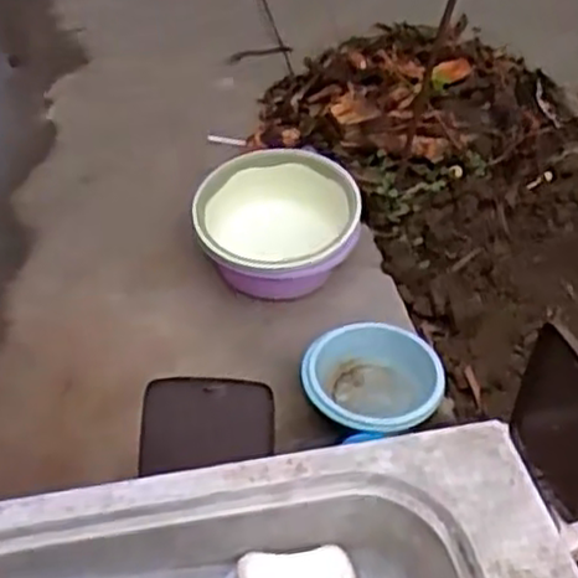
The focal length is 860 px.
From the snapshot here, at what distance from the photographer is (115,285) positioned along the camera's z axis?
2036 millimetres

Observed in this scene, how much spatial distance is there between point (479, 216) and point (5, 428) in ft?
4.213

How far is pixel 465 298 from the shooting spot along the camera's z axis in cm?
207.7

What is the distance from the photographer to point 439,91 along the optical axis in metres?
2.606

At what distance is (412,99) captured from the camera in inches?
95.00

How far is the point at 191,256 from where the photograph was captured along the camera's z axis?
2121mm

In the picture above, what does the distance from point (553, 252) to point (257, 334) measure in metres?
0.804

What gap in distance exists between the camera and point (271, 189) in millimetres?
2036

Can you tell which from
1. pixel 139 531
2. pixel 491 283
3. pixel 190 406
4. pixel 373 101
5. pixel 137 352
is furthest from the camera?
pixel 373 101

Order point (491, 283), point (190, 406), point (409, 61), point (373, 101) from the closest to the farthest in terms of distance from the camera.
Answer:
point (190, 406) < point (491, 283) < point (373, 101) < point (409, 61)

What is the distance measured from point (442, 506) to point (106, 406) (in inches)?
49.62

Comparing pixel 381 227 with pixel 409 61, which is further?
pixel 409 61

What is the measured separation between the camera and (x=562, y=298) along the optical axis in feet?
6.947

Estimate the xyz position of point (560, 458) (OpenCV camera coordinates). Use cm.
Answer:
(35.3, 22.0, 118.2)

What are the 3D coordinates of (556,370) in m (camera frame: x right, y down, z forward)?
(0.341, 0.102, 1.150)

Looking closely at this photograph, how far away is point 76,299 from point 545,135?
1429 millimetres

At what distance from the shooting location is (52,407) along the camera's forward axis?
5.954 ft

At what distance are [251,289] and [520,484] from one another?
1.369 meters

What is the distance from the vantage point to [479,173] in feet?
7.862

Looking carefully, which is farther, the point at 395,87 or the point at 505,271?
the point at 395,87

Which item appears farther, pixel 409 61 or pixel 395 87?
pixel 409 61

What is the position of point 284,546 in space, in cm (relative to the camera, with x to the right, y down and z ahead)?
(-0.5, 20.6, 70.8)

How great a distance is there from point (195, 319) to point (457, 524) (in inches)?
54.11
